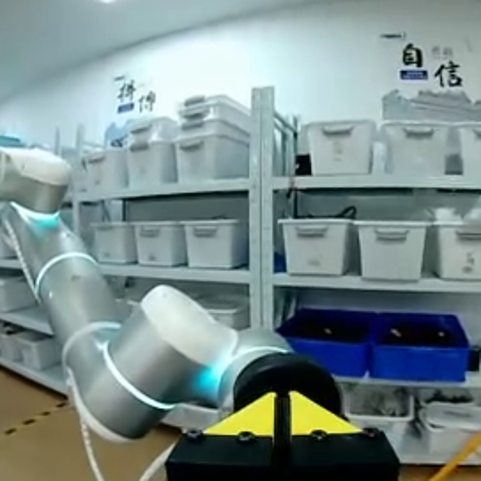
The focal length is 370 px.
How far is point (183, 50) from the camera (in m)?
2.263
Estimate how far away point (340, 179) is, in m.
1.488
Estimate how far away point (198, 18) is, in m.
2.161
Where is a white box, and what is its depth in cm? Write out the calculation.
Position in the image: (389, 244)
Endpoints: (361, 251), (423, 251)
Size in pixels = 423 - 361 = 62 px
Actual size ≈ 24.4 cm
Depth = focal length · actual size / size in pixels = 370 · 24.4 / 62 = 145.6 cm
